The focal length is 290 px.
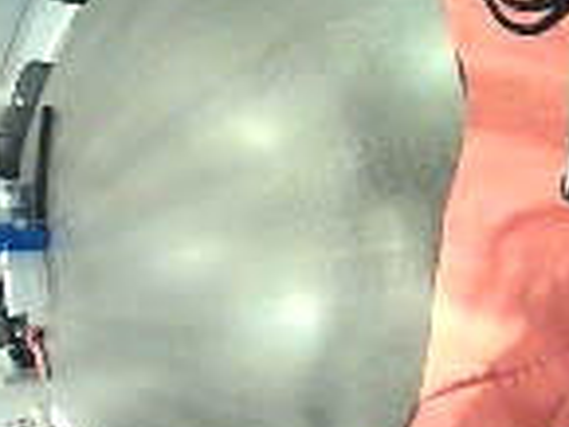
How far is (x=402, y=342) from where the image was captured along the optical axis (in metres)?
0.166

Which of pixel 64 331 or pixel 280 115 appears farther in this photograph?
pixel 64 331

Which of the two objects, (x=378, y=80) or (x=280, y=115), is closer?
(x=378, y=80)

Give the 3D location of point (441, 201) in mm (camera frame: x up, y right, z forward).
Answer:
(8, 90, 162)

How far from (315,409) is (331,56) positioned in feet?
0.856

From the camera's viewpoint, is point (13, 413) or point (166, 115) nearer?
point (166, 115)

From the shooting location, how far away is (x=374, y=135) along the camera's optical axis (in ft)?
0.610

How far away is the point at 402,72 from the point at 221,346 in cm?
26.1

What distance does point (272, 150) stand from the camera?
0.229 metres

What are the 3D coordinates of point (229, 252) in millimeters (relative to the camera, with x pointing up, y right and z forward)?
(-34, -47, 248)

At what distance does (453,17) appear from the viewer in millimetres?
133

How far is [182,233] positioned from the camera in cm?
28.5

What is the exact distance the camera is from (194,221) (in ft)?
0.905

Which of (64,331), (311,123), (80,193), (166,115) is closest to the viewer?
(311,123)

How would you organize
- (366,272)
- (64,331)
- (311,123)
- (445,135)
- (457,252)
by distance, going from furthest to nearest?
1. (64,331)
2. (311,123)
3. (366,272)
4. (445,135)
5. (457,252)

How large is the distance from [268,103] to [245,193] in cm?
7.6

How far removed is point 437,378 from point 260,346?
0.135m

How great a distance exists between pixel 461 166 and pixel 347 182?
72 millimetres

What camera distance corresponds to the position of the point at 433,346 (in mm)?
145

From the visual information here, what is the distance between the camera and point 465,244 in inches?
5.44

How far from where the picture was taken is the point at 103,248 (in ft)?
1.295

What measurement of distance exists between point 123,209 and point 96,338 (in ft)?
0.835

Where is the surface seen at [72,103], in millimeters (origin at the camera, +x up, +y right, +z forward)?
(263, -459, 538)
